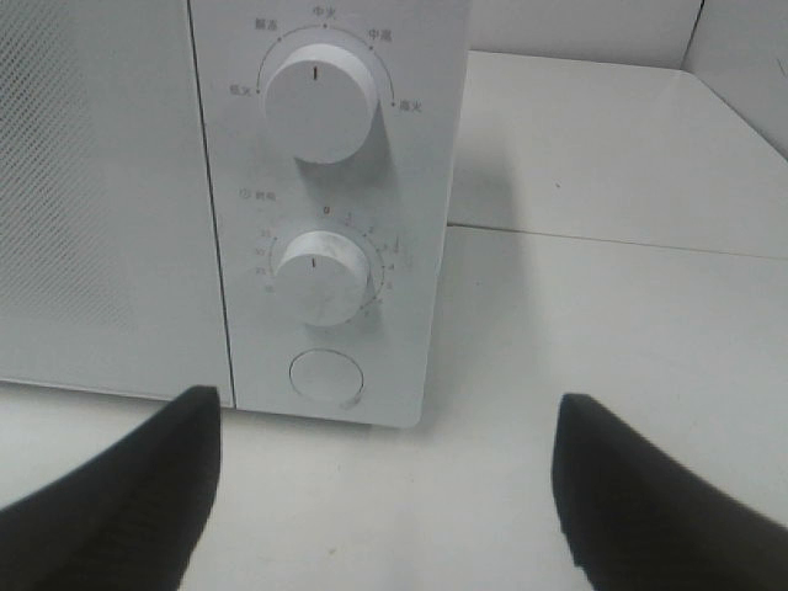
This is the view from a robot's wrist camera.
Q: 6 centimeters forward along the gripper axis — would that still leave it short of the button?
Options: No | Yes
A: Yes
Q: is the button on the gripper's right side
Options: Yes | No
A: No
